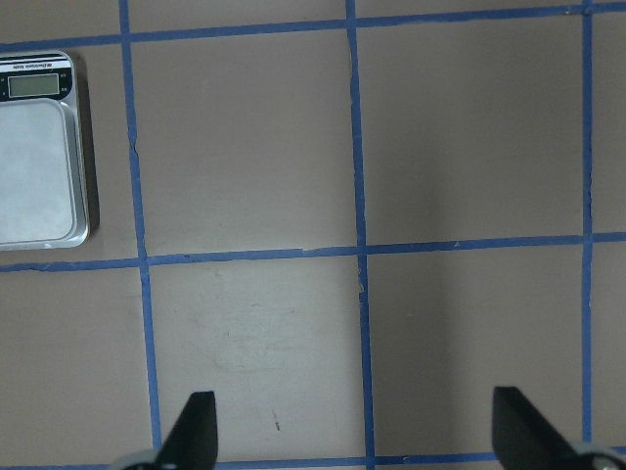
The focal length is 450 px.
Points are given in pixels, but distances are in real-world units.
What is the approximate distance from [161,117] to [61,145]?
0.10 m

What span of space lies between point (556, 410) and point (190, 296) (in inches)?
16.75

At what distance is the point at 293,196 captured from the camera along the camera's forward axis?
1.618 feet

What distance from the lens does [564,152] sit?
48.1 centimetres

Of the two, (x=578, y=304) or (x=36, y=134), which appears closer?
(x=36, y=134)

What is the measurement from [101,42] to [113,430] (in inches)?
16.99

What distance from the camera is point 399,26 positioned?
0.48 m

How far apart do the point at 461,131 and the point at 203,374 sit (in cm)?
38.8

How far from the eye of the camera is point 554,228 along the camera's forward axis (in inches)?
19.17

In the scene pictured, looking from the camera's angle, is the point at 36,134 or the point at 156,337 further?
the point at 156,337

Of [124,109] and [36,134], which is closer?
[36,134]

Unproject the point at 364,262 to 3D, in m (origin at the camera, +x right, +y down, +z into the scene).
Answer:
(0.053, 0.029, 0.496)

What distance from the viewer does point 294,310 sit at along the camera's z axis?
19.79 inches

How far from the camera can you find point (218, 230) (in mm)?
498

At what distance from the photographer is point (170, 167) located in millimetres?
495

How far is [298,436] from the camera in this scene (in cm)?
51.3

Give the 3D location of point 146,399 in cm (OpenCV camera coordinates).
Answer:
(-19.2, 18.4, 51.5)
